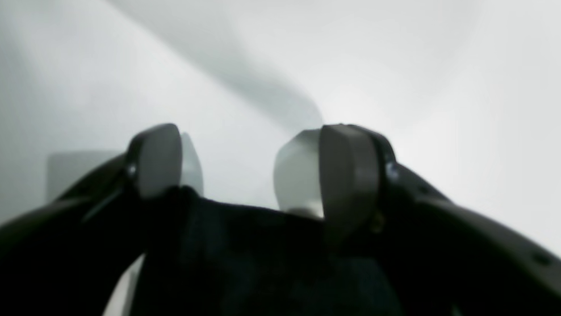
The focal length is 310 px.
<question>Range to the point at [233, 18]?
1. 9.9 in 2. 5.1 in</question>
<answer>2</answer>
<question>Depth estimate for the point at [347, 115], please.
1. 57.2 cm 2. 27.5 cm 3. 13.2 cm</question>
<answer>3</answer>
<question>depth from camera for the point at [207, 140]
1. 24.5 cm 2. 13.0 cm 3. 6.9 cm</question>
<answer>2</answer>
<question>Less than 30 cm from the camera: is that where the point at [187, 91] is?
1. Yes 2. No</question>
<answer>1</answer>
